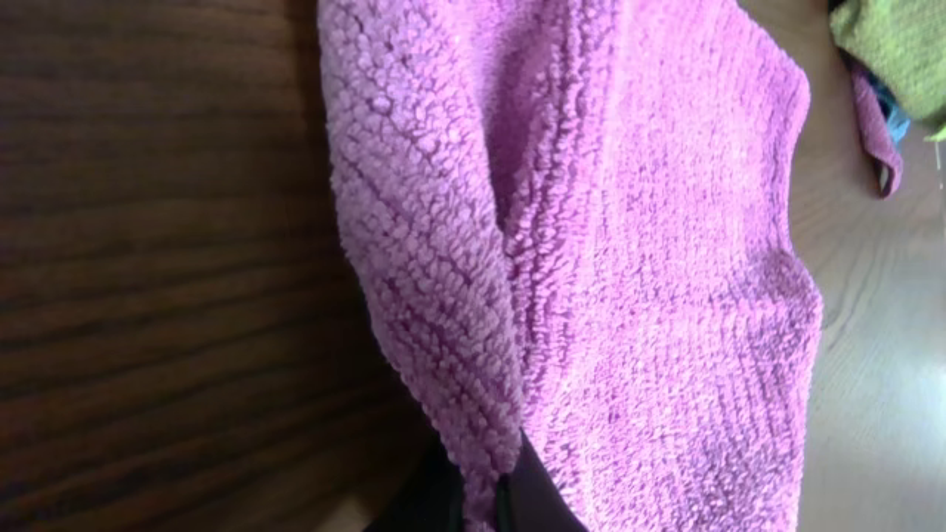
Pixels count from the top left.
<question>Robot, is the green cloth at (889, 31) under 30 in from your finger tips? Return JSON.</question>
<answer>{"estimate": true}</answer>
